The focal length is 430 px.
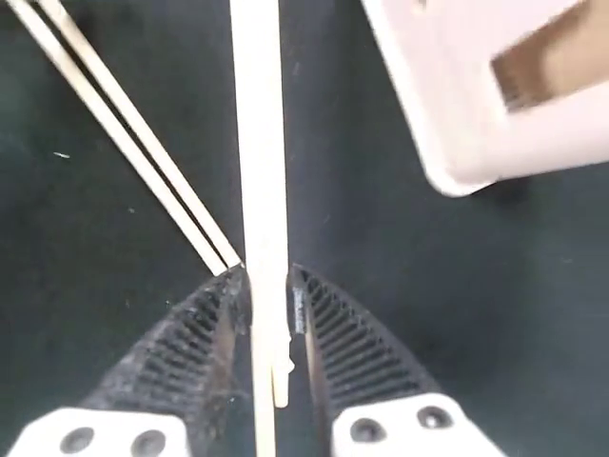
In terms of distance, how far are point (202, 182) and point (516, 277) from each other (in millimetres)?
171

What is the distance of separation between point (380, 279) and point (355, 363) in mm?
122

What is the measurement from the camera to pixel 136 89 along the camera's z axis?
0.603 ft

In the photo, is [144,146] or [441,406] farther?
[144,146]

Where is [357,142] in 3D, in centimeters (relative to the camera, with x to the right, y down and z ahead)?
(2.8, -3.9, 21.1)

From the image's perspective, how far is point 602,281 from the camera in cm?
24.6

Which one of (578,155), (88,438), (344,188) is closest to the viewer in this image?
(88,438)

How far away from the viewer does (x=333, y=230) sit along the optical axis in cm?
20.7

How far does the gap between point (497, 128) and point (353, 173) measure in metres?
0.066

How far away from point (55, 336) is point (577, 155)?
0.207m

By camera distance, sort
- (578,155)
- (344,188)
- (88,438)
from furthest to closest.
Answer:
1. (344,188)
2. (578,155)
3. (88,438)

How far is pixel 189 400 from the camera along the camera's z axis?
0.082 m

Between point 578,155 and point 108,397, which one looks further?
point 578,155

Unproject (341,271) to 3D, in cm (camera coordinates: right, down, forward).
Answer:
(2.0, 2.4, 20.7)

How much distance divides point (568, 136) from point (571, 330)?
14.3cm

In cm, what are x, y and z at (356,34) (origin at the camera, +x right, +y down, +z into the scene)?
(2.8, -9.1, 21.1)

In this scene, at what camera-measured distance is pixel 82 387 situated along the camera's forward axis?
0.176 m

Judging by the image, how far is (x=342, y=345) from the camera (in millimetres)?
100

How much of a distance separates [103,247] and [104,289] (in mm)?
18

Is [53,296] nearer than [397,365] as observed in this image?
No

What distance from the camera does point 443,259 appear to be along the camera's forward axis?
8.77 inches

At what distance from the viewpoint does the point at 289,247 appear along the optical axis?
20.1 cm

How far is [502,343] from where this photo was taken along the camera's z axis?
0.752 ft
